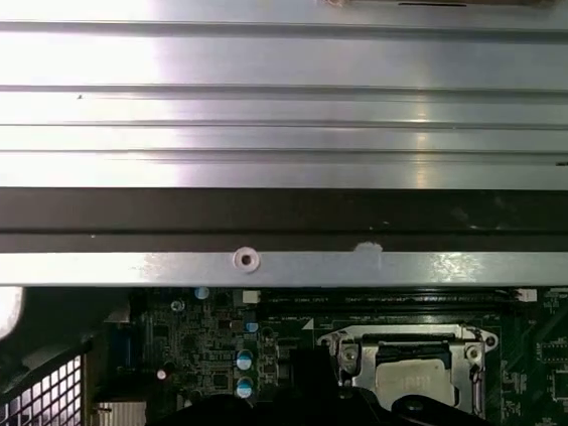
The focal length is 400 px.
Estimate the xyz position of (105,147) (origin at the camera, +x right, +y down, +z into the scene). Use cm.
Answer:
(-11.2, -4.1, 25.0)

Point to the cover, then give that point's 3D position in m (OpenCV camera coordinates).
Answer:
(355,350), at (0.039, 0.076, 0.219)

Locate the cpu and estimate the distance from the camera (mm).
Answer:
(410,379), 215 mm

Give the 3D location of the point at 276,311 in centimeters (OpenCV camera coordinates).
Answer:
(-0.4, 5.4, 22.1)

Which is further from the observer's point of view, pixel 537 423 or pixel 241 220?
pixel 537 423

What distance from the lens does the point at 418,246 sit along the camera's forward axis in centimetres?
7.5

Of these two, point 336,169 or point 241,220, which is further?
point 336,169

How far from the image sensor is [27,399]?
0.143m

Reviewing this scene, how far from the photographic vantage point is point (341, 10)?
0.821 ft

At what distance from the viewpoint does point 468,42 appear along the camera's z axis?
25.4 cm

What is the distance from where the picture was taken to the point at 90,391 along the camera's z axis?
0.188 meters

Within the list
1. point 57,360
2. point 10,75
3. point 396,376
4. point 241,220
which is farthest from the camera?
point 10,75

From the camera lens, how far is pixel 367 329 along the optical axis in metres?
0.222

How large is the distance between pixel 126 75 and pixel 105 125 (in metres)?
0.034

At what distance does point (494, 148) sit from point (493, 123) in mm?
16

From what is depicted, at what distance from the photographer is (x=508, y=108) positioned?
0.257 m

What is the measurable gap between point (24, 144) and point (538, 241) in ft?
0.908

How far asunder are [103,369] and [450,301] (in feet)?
0.616

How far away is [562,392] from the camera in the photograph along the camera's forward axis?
22.6cm
